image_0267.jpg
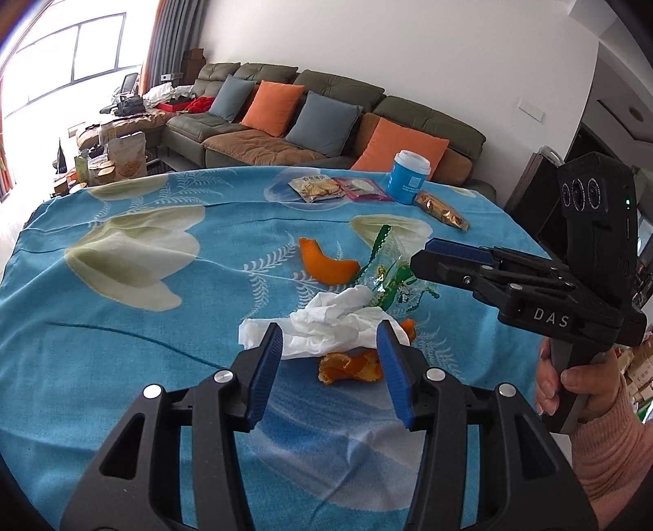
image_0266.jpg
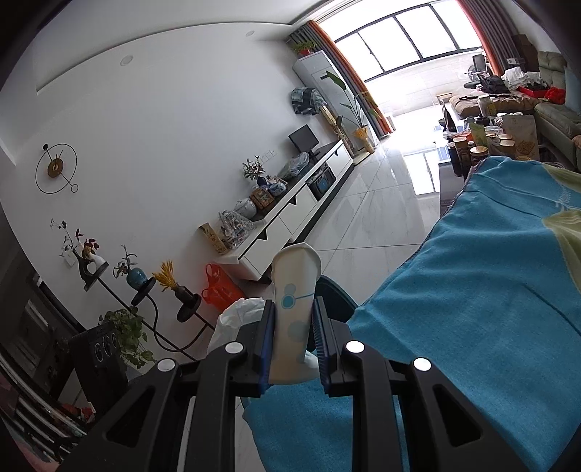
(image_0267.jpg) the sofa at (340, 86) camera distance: 57.0 inches
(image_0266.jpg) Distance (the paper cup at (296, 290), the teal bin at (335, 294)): 9.2 inches
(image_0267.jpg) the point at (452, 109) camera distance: 50.6 inches
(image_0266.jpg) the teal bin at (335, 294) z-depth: 12.6 inches
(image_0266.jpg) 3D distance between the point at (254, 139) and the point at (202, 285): 62.5 inches
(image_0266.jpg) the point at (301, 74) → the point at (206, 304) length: 135.0 inches
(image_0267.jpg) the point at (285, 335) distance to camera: 5.9 inches
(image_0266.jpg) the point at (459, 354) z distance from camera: 4.4 inches
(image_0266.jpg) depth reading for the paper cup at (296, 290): 3.9 inches
